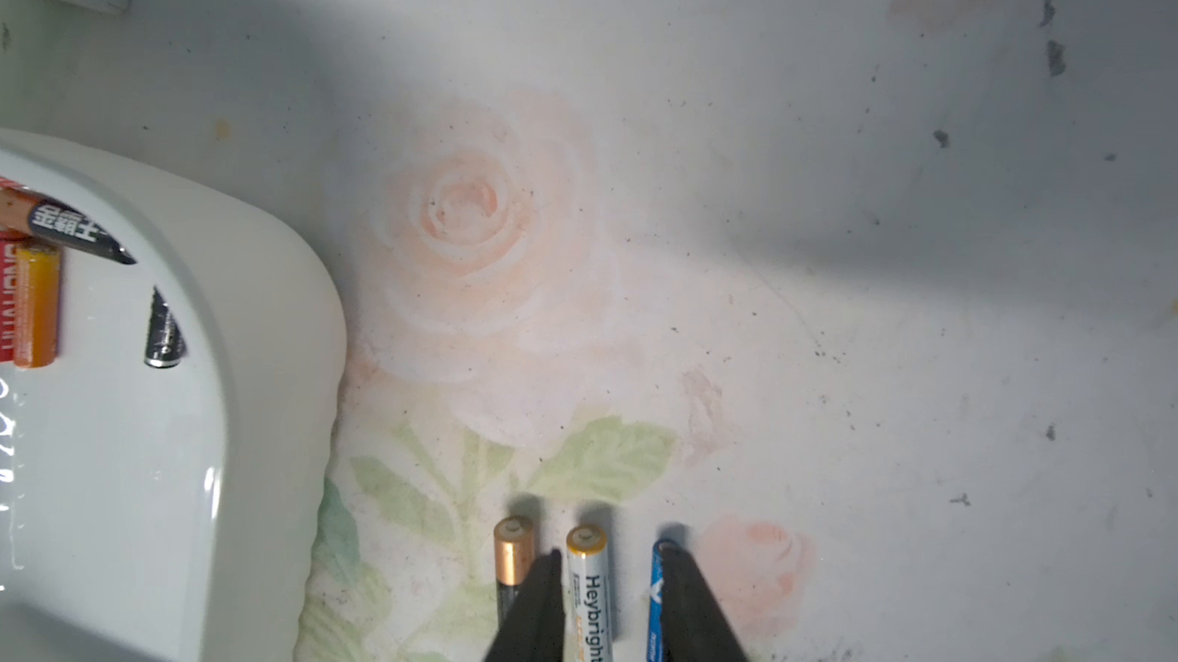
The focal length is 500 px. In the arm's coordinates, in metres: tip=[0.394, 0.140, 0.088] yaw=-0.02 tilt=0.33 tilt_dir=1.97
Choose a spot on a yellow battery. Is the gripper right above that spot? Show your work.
Yellow battery: pixel (39, 259)
Going straight down, the gripper lands at: (628, 406)
Error right in the image ≈ -0.212 m
Error up in the image ≈ 0.043 m
Image right, in the arm's axes = (cos(yaw), sin(yaw)) = (cos(-0.02), sin(-0.02)) = (1.000, -0.020)
Image up, in the arm's axes = (-sin(yaw), cos(yaw)) = (0.020, 1.000)
Move = error right · image right + error up · image up = -0.212 · (1.000, -0.020) + 0.043 · (0.020, 1.000) = (-0.211, 0.047) m
New position = tip + move = (0.394, 0.140) + (-0.211, 0.047) = (0.183, 0.187) m
Distance to move = √((-0.211)² + 0.047²) = 0.216 m
Lined up (within 0.02 m)? 0.216 ≥ 0.02, so no
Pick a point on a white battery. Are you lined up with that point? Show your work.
White battery: pixel (590, 591)
Going straight down, the gripper lands at: (628, 406)
Error right in the image ≈ -0.012 m
Error up in the image ≈ -0.058 m
Image right, in the arm's axes = (cos(yaw), sin(yaw)) = (cos(-0.02), sin(-0.02)) = (1.000, -0.020)
Image up, in the arm's axes = (-sin(yaw), cos(yaw)) = (0.020, 1.000)
Move = error right · image right + error up · image up = -0.012 · (1.000, -0.020) + (-0.058) · (0.020, 1.000) = (-0.013, -0.058) m
New position = tip + move = (0.394, 0.140) + (-0.013, -0.058) = (0.381, 0.082) m
Distance to move = √((-0.013)² + (-0.058)²) = 0.059 m
Lined up (within 0.02 m)? 0.059 ≥ 0.02, so no
